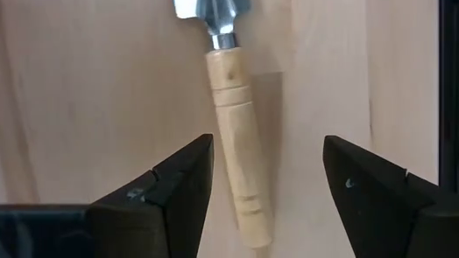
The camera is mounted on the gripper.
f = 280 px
Centering the claw on the trowel at pixel column 225, row 74 means moving it 1.9 cm to the left and 2.3 cm up.
The fingertips would draw even with the trowel at pixel column 225, row 74 after a forward move of 3.0 cm.
